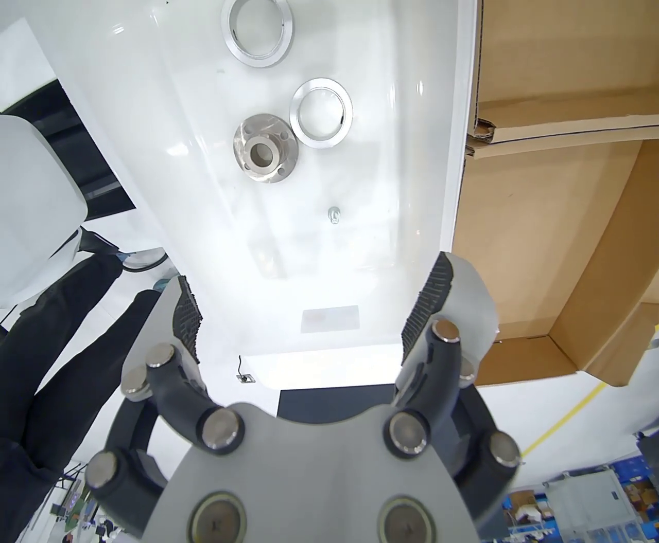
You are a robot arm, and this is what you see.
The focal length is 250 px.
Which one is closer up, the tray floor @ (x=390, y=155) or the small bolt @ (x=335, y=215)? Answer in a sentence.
That's the tray floor.
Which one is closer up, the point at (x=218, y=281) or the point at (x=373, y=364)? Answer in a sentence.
That's the point at (x=218, y=281).
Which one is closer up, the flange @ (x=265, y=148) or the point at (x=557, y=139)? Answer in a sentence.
That's the point at (x=557, y=139).
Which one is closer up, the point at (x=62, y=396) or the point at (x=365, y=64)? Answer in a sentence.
That's the point at (x=365, y=64).
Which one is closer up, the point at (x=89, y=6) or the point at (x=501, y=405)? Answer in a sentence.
That's the point at (x=89, y=6).
